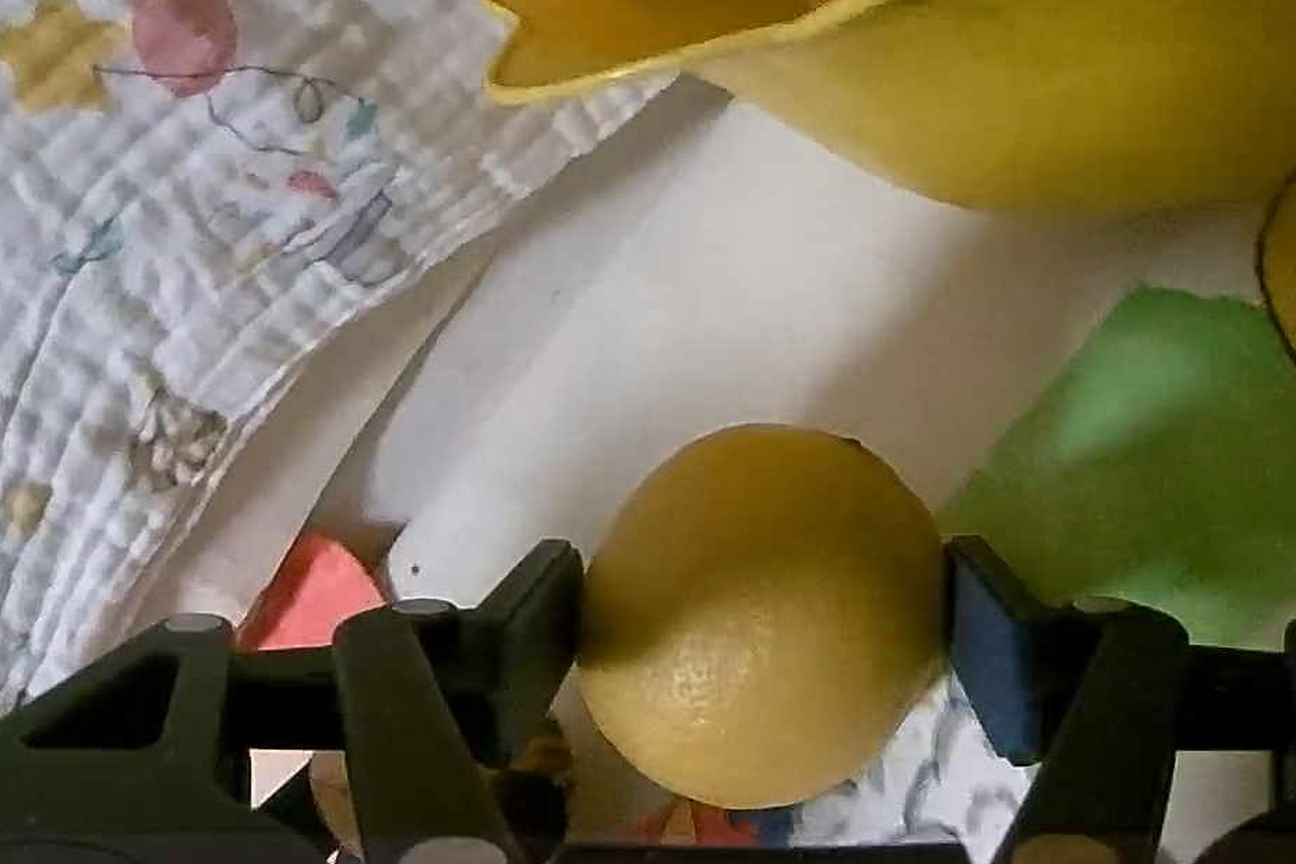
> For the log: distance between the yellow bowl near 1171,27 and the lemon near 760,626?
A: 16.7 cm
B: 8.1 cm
B
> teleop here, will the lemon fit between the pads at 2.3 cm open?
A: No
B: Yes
A
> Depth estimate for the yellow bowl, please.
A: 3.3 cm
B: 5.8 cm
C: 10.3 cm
C
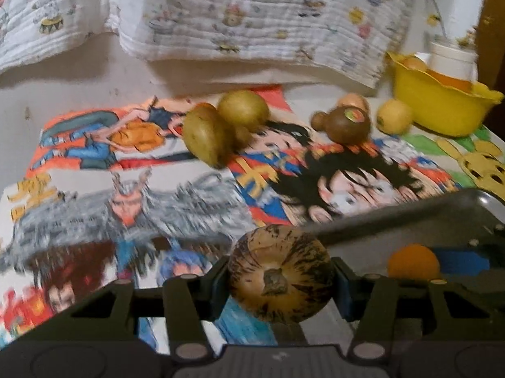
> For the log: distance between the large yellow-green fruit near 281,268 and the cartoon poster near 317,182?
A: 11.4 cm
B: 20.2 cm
B
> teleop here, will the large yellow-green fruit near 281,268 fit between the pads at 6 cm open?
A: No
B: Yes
B
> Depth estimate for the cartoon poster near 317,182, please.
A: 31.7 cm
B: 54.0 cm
A
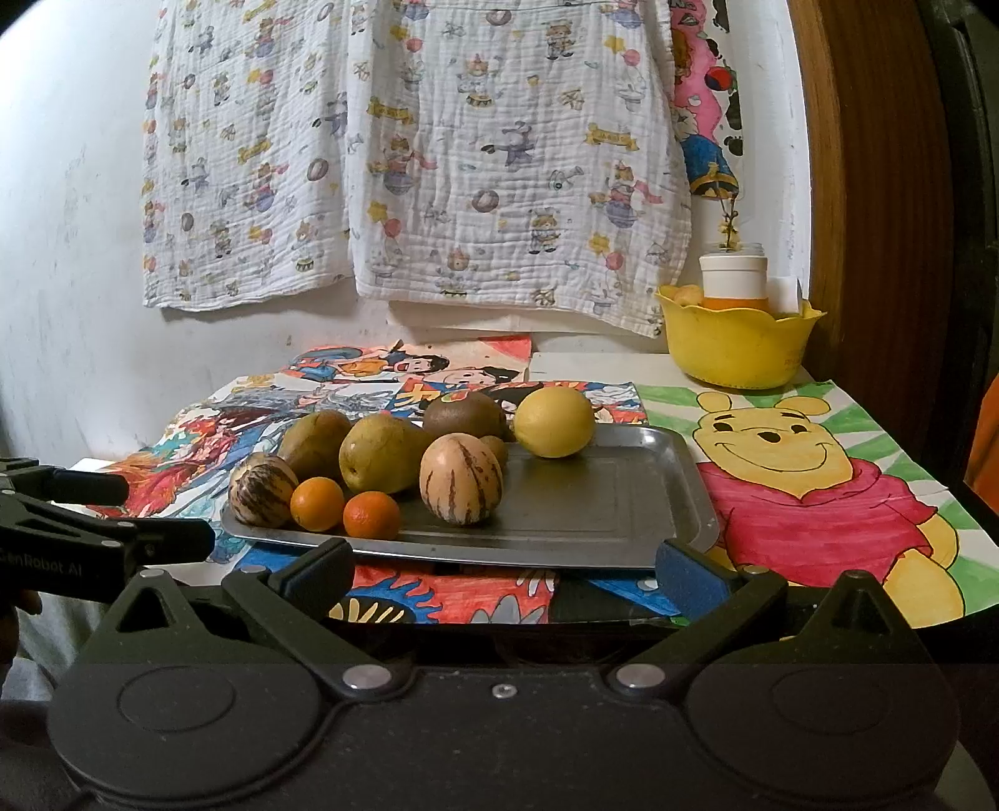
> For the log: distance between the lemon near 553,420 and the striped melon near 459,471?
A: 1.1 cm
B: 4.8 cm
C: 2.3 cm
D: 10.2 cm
D
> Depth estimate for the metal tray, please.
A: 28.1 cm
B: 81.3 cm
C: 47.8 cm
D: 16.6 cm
A
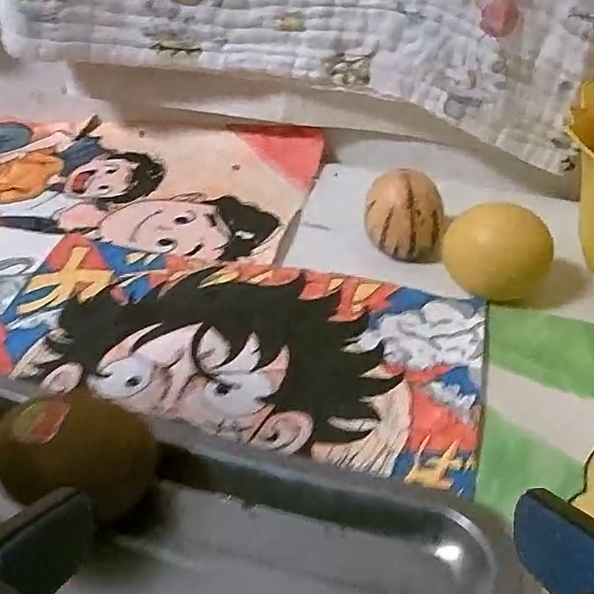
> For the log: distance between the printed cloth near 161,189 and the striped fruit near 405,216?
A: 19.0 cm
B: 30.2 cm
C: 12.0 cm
A
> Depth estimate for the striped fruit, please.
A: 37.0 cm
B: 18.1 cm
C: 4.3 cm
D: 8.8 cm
A
